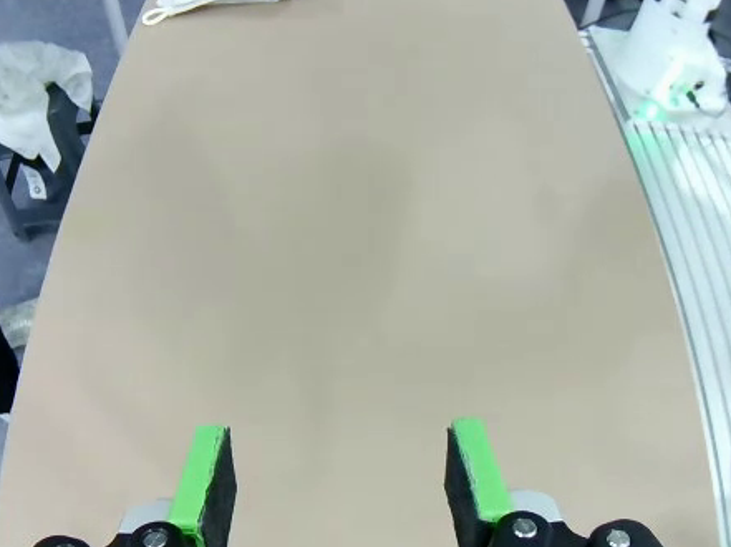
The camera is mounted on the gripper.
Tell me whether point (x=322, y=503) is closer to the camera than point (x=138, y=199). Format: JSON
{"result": true}
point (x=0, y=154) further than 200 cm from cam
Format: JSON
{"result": false}
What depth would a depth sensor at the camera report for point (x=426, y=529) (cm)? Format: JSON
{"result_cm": 41.6}
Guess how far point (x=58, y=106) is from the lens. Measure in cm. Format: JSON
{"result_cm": 129.6}
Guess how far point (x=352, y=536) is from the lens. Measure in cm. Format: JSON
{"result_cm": 41.0}
